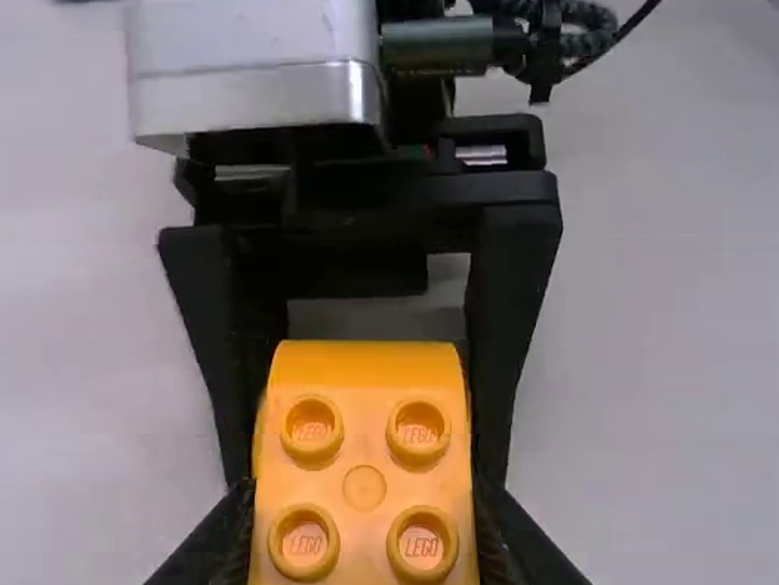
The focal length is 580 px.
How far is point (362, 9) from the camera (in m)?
0.086
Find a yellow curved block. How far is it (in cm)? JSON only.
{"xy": [365, 485], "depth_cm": 8.4}
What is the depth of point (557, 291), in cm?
21.3
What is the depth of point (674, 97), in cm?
28.9
